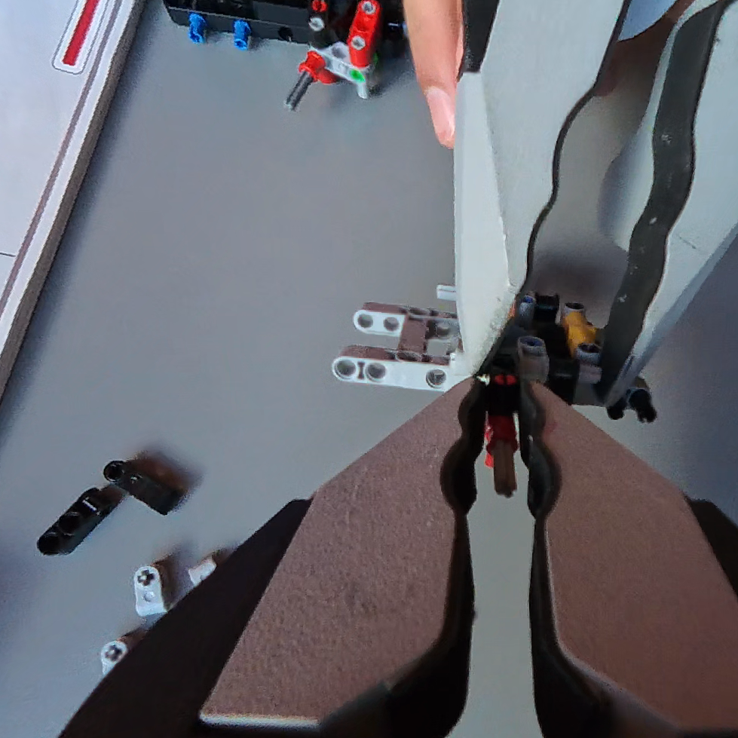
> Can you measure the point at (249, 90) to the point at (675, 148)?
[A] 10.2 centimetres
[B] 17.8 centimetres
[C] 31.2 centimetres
B
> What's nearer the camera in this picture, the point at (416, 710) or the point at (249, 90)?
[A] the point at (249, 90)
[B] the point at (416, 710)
B
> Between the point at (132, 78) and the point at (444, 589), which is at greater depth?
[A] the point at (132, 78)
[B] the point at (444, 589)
A
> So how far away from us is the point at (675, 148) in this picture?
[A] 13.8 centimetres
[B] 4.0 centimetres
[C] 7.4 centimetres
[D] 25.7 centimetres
A
